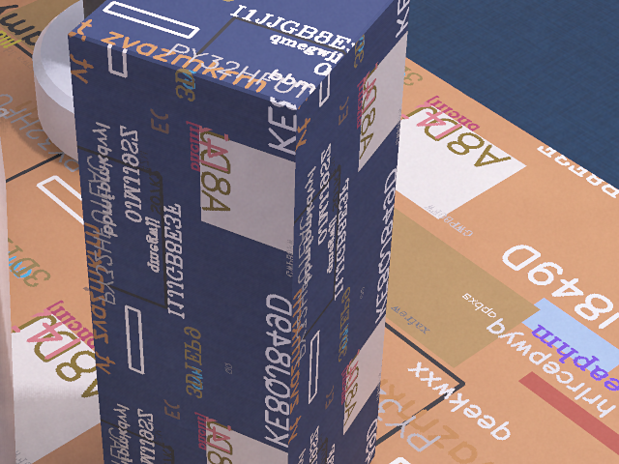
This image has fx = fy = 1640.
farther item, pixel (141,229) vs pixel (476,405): Pixel (476,405)
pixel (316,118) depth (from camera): 17.7 inches
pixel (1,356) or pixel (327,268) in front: Pixel (327,268)
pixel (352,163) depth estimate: 19.3 inches
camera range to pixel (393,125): 20.2 inches
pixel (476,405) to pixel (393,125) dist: 6.7 inches
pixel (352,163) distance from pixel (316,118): 1.7 inches
